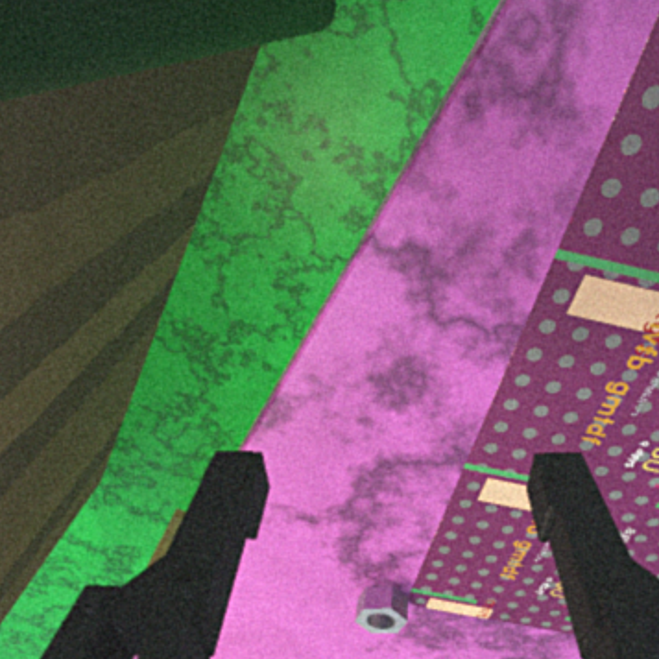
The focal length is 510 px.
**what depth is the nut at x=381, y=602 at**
Looks like 39.7 centimetres.

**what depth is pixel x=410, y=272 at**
Looks like 26.2 centimetres.

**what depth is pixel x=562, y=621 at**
Looks like 40.0 centimetres.

